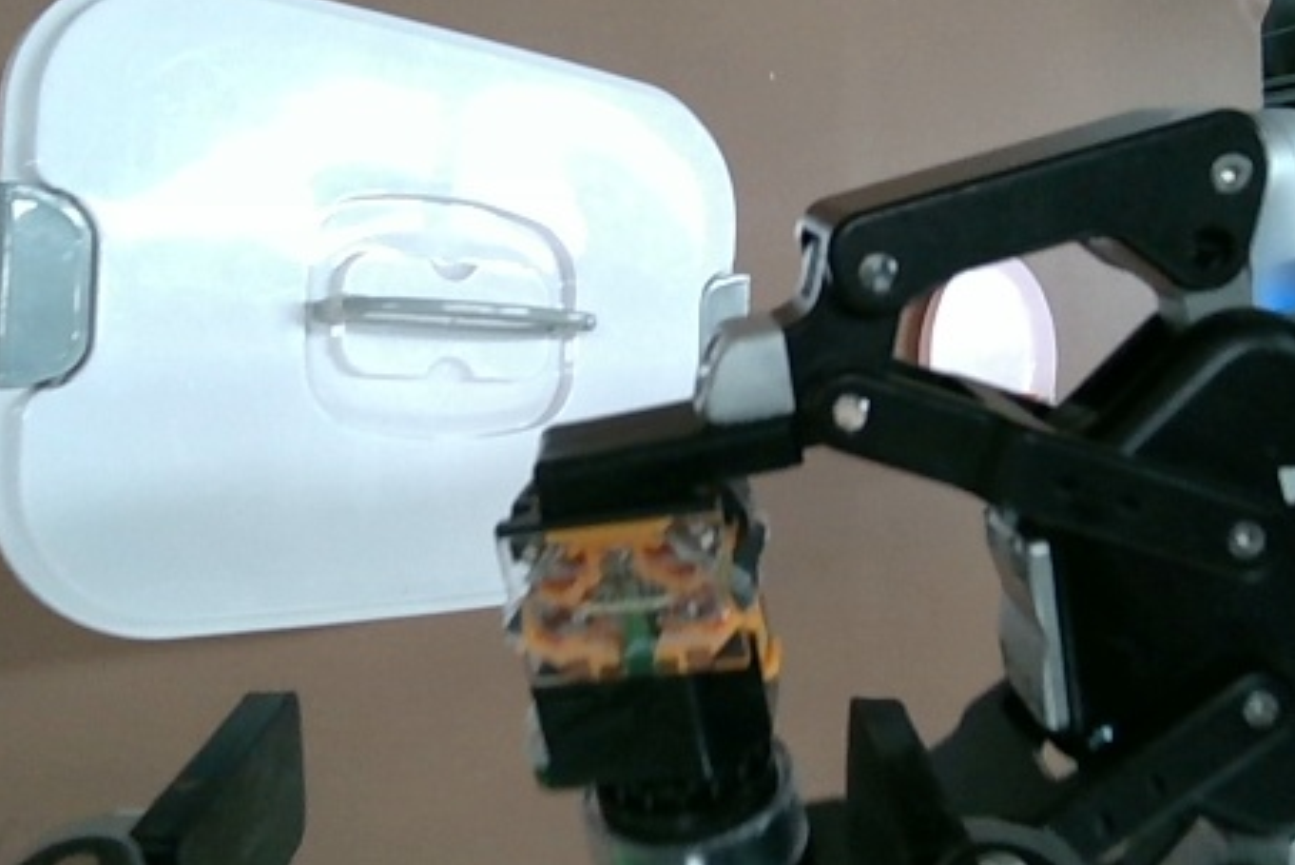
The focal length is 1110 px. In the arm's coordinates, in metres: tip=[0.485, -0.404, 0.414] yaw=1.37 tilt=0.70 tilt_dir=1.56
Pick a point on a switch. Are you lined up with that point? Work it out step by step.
Switch: at (634, 635)
Where the gripper would land if lowered vertically: (572, 773)
Error right in the image ~ 0.003 m
Error up in the image ~ 0.022 m
Image right, in the arm's axes = (cos(yaw), sin(yaw)) = (cos(1.37), sin(1.37)) = (0.199, 0.980)
Image up, in the arm's axes = (-sin(yaw), cos(yaw)) = (-0.980, 0.199)
Move = error right * image right + error up * image up = 0.003 * (0.199, 0.980) + 0.022 * (-0.980, 0.199) = (-0.021, 0.007) m
Goal = tip + move = (0.485, -0.404) + (-0.021, 0.007) = (0.464, -0.397) m
Distance to move = sqrt((-0.021)**2 + 0.007**2) = 0.022 m
Lined up (within 0.02 m)? 0.022 >= 0.02, so no
